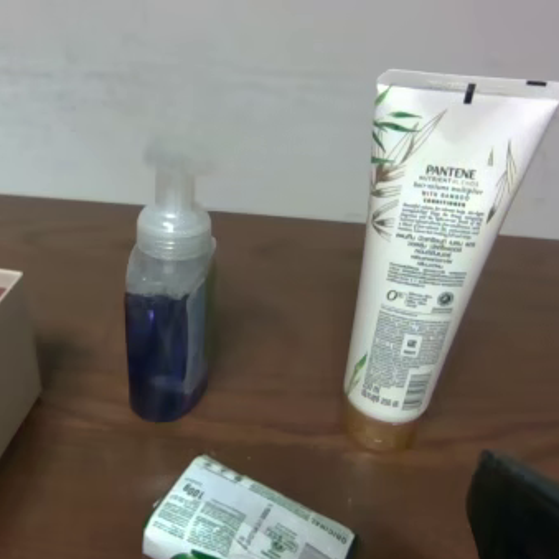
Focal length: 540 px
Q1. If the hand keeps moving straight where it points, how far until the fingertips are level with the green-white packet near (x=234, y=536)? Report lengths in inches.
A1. Roughly 3.8 inches.

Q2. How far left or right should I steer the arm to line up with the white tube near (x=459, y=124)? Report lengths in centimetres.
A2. That's 11.1 centimetres right.

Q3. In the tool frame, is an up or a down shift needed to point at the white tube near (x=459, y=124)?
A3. The gripper should go up.

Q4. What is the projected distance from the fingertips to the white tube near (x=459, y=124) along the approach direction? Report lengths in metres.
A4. 0.172 metres in the pointing direction.

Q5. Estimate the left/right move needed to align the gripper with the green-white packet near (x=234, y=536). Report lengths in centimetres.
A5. My estimate is 1.3 centimetres right.

